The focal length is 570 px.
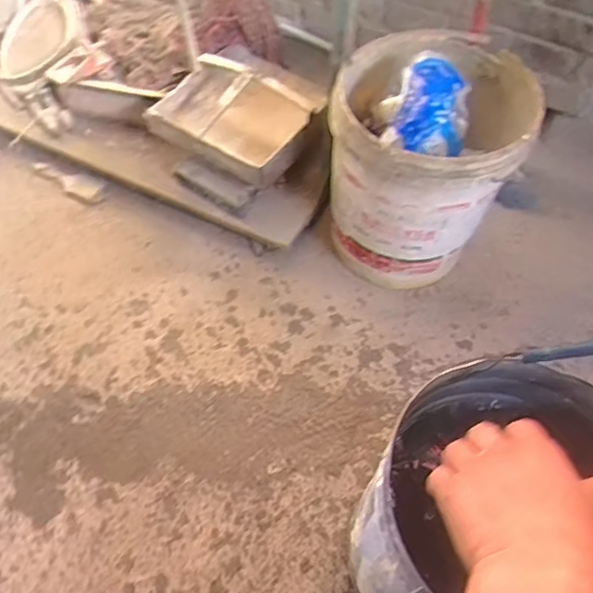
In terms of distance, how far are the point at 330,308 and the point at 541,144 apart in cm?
65.5

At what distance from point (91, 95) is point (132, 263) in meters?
0.350

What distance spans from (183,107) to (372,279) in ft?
1.588

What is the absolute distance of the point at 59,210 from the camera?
3.700ft

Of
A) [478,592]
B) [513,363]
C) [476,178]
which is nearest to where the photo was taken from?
[478,592]

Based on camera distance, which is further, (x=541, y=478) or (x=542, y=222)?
(x=542, y=222)

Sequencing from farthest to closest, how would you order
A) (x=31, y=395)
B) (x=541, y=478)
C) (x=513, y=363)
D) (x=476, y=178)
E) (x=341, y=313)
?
(x=341, y=313) → (x=31, y=395) → (x=476, y=178) → (x=513, y=363) → (x=541, y=478)

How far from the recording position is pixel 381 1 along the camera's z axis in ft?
3.795

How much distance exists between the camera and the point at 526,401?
2.150ft

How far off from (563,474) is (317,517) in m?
0.546

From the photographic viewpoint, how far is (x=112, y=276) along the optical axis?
1.059 meters

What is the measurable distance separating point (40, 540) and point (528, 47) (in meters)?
1.153

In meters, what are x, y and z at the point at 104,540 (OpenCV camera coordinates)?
(-0.275, 0.350, 0.817)

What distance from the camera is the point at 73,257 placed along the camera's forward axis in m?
1.075

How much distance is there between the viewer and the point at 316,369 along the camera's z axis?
976mm

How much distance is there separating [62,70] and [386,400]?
2.857ft

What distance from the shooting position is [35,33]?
126.6 cm

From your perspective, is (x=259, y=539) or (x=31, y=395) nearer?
(x=259, y=539)

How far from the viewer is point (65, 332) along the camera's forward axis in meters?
0.990

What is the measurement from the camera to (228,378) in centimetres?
95.9

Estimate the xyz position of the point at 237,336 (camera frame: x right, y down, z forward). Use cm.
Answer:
(-10.3, 7.0, 100.0)

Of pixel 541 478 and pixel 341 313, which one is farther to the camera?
pixel 341 313

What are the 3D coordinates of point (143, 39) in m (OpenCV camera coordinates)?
(-0.299, -0.504, 1.118)
